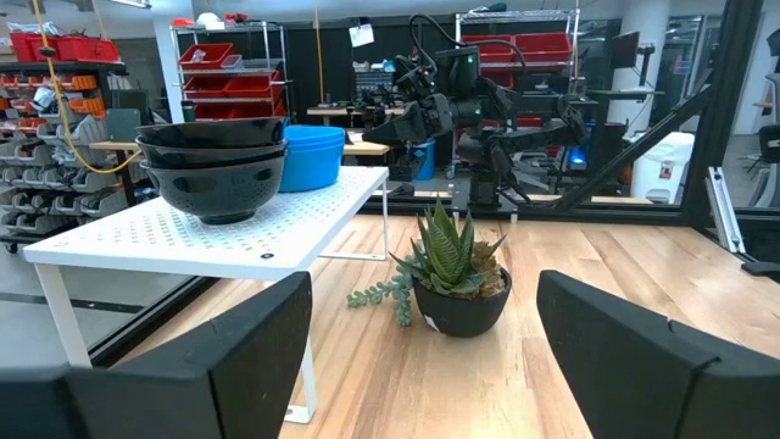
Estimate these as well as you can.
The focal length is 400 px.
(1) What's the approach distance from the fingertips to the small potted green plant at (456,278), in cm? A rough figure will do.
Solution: about 24 cm
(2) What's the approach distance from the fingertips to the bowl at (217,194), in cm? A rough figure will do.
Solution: about 20 cm
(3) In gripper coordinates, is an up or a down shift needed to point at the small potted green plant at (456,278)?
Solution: down
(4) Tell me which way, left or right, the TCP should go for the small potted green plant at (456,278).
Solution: right
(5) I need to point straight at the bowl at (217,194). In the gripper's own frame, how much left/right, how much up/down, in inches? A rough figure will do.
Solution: 6 in left; 1 in down
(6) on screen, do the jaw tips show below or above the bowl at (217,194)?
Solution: below
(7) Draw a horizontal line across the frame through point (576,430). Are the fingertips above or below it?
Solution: above
